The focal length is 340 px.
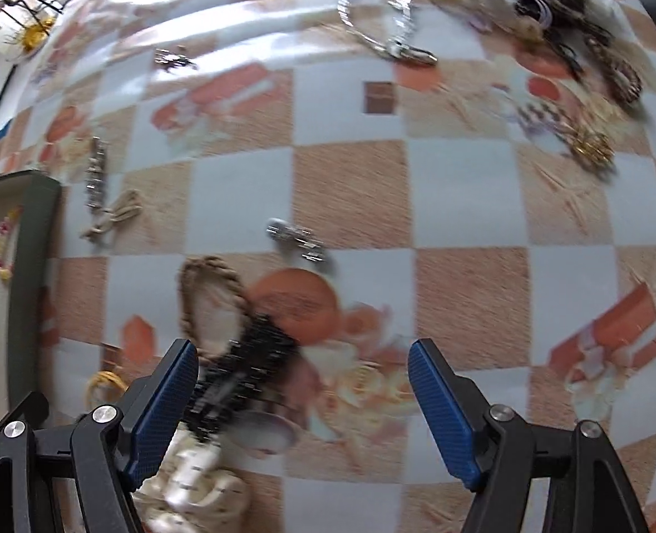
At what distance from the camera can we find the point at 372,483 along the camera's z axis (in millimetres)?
158

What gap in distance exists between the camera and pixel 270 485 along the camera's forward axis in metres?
0.165

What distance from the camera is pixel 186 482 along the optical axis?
0.438 ft

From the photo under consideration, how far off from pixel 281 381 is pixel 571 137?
230 millimetres

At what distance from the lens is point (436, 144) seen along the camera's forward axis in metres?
0.180

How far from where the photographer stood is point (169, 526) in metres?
0.134

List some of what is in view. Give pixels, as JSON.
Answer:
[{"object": "braided band", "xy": [210, 304]}]

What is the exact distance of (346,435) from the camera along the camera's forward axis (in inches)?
6.47

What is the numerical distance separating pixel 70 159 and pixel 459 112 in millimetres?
312

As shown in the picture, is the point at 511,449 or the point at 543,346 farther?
the point at 543,346

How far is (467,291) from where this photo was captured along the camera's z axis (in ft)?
0.546

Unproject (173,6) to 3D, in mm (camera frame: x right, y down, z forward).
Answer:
(-145, -253, 236)

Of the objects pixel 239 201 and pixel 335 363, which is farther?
pixel 239 201

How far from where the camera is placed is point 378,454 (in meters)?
0.160

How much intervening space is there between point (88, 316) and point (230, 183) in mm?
143

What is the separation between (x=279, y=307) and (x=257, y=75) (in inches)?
6.20

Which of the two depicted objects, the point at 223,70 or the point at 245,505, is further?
the point at 223,70

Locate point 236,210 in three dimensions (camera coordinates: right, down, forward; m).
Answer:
(-0.053, -0.033, 0.193)
